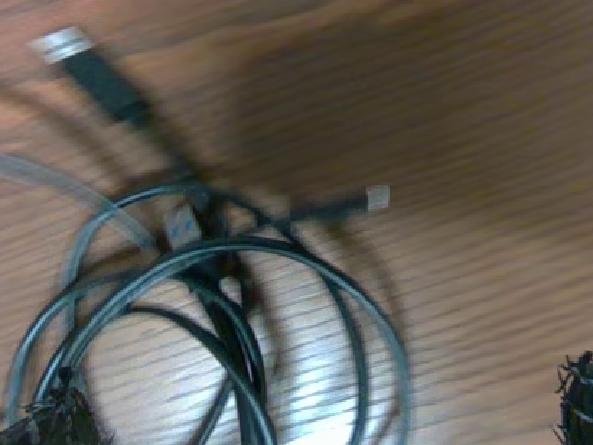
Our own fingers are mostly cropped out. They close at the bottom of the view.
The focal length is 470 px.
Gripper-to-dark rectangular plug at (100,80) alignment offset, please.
0.081 m left and 0.059 m up.
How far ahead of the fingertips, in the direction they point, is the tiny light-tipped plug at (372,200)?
0.095 m more.
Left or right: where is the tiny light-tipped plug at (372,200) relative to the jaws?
Right, I think.
